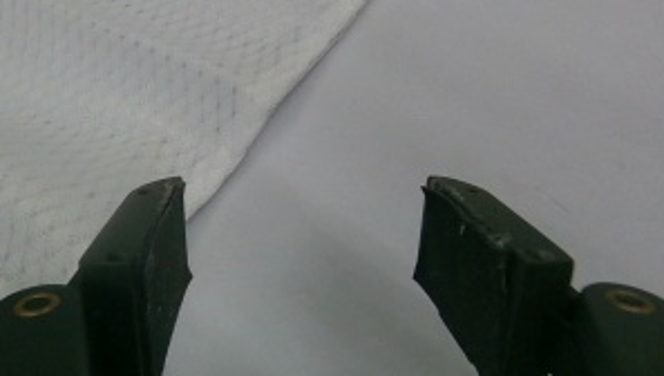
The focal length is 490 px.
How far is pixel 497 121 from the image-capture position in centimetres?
16.1

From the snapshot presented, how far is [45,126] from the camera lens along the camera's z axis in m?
0.15

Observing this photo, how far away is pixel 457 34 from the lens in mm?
176

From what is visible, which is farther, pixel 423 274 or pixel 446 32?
pixel 446 32

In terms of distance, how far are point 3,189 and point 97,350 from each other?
0.306 ft

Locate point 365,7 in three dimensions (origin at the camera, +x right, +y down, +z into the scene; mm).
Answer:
(12, -66, 182)

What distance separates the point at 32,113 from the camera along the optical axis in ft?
0.51

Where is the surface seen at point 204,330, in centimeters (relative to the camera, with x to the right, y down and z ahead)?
(-3.6, 4.0, 13.3)

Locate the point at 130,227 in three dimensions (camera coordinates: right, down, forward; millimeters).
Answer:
(-33, 6, 76)

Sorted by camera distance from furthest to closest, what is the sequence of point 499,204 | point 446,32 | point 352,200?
point 446,32 → point 352,200 → point 499,204

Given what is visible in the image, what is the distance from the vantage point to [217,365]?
0.13 meters

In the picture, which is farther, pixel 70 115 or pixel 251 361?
pixel 70 115

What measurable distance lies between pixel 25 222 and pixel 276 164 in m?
0.08

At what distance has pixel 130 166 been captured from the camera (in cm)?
14.8

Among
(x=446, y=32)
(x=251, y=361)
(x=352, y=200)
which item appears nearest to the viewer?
(x=251, y=361)

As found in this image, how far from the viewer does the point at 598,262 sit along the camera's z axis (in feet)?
0.46

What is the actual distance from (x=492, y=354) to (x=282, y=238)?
0.260 ft

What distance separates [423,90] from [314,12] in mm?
50

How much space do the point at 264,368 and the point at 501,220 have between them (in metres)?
0.08

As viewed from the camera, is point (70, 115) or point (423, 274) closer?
point (423, 274)

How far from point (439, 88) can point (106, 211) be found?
113 millimetres

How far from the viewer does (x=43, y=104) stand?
0.16 meters

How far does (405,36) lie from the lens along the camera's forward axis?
0.18 metres
